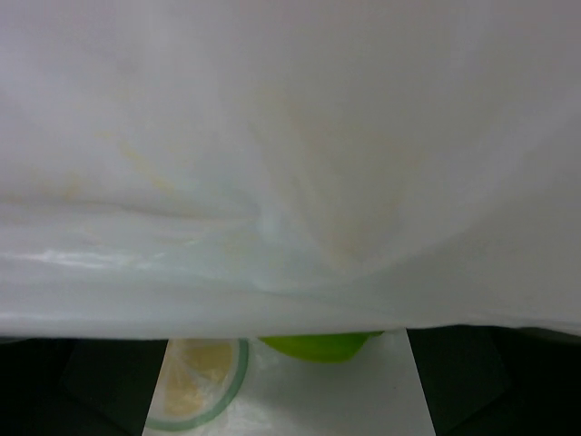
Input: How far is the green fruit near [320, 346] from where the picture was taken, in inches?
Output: 6.2 in
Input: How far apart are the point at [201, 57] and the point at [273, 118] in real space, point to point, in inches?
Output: 2.1 in
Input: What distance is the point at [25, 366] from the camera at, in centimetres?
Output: 6.3 cm
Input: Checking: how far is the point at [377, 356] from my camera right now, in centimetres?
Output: 15.7 cm
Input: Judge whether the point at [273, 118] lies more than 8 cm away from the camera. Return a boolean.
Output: true
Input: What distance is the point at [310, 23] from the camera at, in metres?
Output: 0.194 m
